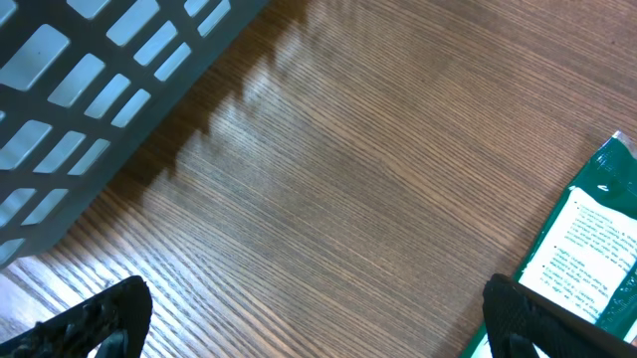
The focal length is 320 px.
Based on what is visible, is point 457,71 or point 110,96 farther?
point 457,71

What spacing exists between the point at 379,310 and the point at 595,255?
14.1 cm

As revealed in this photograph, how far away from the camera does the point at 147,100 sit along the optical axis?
0.21 m

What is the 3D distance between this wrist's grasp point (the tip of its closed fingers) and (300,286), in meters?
0.13

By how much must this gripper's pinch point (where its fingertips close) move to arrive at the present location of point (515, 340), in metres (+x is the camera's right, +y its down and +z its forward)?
(0.049, 0.006, -0.017)

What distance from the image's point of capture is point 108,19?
0.484 feet

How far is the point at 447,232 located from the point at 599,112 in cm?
14.0

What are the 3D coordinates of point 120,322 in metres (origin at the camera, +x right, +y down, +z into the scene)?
(-0.048, 0.034, 0.077)

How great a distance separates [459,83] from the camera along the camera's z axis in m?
0.23

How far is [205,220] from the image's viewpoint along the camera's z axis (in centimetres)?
22.8

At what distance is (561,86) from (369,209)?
166mm

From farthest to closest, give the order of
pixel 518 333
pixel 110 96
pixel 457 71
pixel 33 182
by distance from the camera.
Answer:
1. pixel 457 71
2. pixel 110 96
3. pixel 33 182
4. pixel 518 333

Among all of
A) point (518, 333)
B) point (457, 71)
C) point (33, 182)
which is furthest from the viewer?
point (457, 71)

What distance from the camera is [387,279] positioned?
217 millimetres

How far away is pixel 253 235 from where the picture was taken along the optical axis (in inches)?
8.87

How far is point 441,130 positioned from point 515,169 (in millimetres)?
57

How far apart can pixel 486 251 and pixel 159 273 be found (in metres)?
0.23

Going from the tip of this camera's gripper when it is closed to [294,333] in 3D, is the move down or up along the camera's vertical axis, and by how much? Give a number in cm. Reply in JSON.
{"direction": "down", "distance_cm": 7.0}

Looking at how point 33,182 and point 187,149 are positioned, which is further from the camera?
point 187,149

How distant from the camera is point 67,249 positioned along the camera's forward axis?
0.753 feet

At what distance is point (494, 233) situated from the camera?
219mm

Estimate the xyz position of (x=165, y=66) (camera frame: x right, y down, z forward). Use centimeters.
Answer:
(-10.0, -7.4, 21.0)

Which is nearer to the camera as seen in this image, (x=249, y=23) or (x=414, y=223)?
(x=414, y=223)

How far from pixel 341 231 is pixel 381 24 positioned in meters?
0.16

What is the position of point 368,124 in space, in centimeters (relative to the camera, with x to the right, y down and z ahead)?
(3.6, -3.9, 23.2)

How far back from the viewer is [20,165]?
161mm

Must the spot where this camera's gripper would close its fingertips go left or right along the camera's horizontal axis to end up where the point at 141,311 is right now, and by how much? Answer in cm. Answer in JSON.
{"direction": "left", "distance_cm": 4.7}
